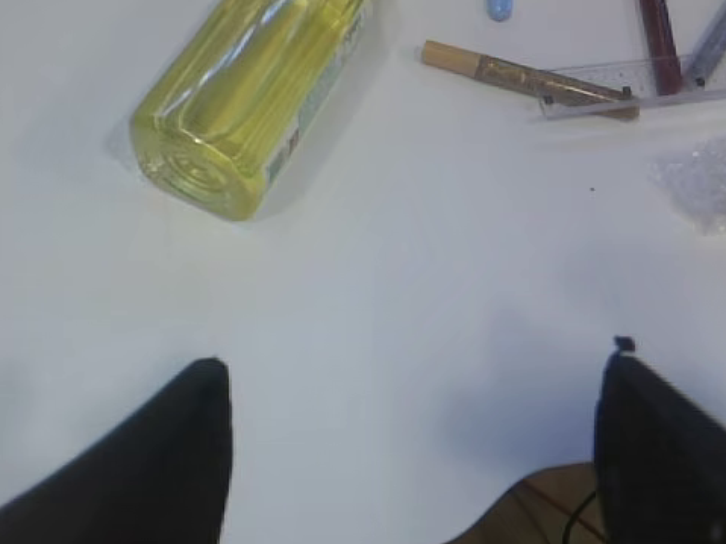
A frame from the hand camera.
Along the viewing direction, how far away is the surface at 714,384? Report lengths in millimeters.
369mm.
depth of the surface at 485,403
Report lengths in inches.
13.7in.
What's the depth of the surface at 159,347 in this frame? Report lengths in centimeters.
33.4cm.
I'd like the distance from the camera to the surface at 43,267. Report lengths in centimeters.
33.9cm.
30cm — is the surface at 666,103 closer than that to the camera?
No.
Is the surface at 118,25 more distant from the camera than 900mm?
No.
